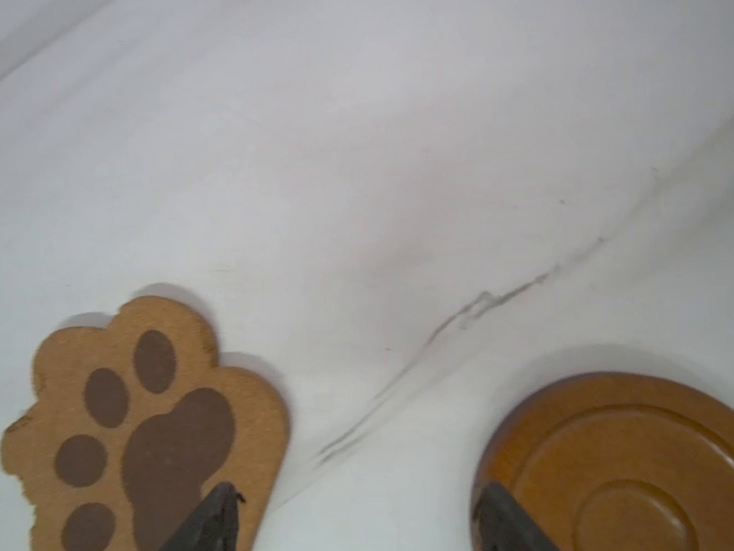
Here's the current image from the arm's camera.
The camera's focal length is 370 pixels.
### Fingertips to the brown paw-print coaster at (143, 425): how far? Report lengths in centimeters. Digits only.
10.8

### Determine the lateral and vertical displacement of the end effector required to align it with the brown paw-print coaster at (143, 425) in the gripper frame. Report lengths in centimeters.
left by 8.7, then down by 3.1

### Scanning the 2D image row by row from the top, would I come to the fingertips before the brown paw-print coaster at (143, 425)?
no

